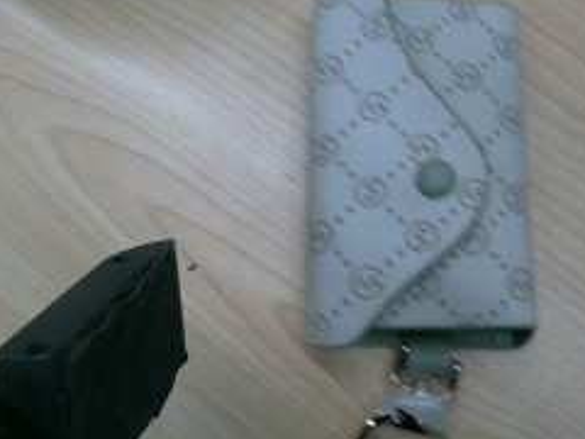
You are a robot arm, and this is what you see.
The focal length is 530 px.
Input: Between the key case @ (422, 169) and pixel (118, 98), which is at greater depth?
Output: pixel (118, 98)
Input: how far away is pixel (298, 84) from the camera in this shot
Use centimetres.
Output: 17.4 centimetres
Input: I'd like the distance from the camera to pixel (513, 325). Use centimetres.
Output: 13.5 centimetres
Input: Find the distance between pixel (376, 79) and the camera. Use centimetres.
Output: 14.6 centimetres
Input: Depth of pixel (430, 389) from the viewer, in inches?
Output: 5.6 inches
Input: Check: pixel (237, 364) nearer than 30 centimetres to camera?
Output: yes
